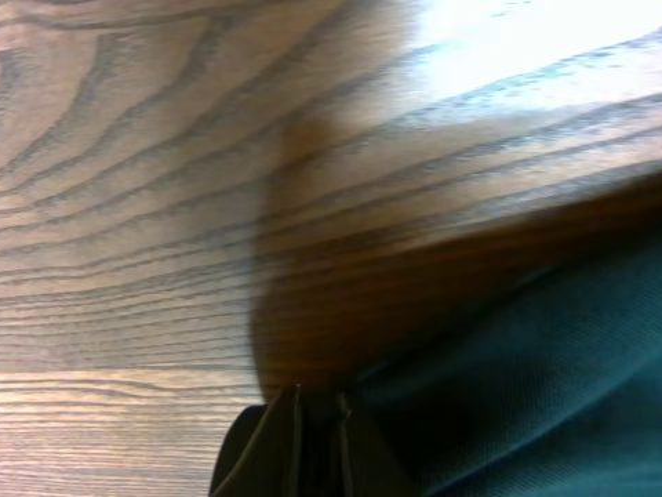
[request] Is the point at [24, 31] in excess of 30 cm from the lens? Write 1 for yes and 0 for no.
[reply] 0
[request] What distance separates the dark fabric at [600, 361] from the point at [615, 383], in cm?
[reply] approximately 1.8 cm
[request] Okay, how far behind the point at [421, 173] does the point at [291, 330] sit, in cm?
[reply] approximately 3.6 cm
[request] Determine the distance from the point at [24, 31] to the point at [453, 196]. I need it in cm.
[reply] approximately 12.5 cm
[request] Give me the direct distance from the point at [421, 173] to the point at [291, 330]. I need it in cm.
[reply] approximately 7.5 cm
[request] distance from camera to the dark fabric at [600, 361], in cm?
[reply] approximately 13.7 cm
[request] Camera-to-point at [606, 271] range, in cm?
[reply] approximately 13.2 cm
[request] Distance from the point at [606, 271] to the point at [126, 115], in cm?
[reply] approximately 14.6 cm
